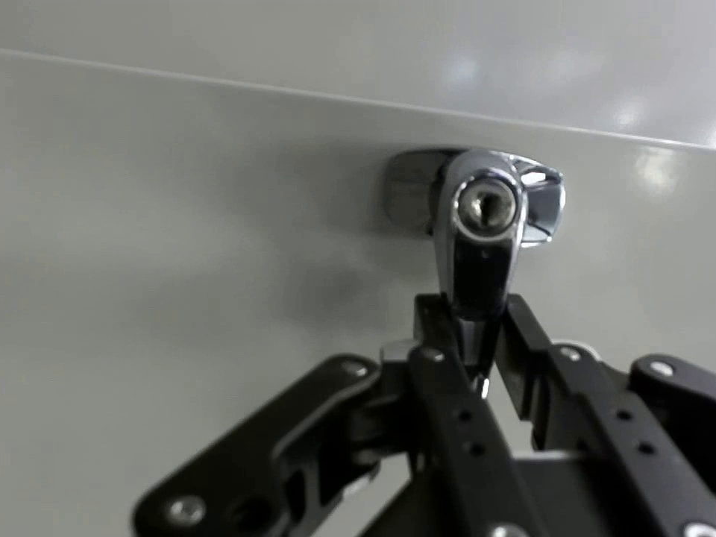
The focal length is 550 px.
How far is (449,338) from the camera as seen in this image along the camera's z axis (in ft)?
0.45

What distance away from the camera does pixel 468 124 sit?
19.8 cm

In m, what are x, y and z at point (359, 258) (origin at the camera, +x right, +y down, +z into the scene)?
(0.001, -0.004, 0.212)

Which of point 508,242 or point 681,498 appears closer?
point 681,498

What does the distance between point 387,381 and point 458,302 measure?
0.04 m

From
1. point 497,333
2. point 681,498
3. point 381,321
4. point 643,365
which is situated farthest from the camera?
point 381,321

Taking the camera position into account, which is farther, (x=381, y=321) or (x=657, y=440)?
(x=381, y=321)

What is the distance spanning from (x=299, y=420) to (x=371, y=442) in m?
0.03

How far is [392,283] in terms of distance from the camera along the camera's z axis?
0.22 m

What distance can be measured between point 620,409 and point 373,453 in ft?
0.17

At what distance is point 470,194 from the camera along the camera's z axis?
0.504 feet

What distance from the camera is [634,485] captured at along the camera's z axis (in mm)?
78

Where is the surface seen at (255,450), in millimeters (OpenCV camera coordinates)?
(-18, 31, 94)

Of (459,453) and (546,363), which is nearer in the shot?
(459,453)

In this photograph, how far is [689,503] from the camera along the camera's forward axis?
73 mm

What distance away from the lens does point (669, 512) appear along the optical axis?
72mm

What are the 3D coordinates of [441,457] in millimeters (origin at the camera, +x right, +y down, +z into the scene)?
(13, 30, 87)

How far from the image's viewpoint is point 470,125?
0.20 m

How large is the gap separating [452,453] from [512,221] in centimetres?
8.4

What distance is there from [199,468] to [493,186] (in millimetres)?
106

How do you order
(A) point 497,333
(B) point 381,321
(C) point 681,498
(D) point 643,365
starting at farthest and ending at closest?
(B) point 381,321 → (A) point 497,333 → (D) point 643,365 → (C) point 681,498

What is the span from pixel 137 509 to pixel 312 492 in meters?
0.03

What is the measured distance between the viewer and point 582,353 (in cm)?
12.7
